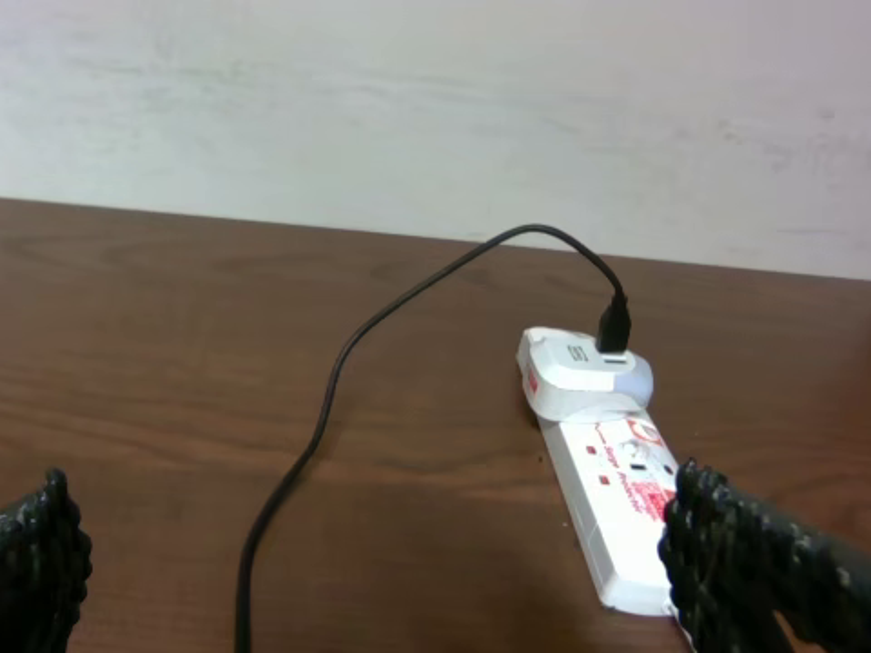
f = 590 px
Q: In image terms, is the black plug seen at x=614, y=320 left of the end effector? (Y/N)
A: N
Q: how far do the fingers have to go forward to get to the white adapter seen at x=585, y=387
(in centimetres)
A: 21.6 centimetres
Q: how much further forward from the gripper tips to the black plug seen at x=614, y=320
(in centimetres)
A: 23.9 centimetres
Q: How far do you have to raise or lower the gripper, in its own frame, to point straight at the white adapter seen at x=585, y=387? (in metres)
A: down 0.099 metres
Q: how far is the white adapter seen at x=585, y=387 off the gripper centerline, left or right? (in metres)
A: right 0.123 metres
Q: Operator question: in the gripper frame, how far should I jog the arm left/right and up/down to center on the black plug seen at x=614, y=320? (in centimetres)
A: right 14.2 centimetres, down 6.8 centimetres
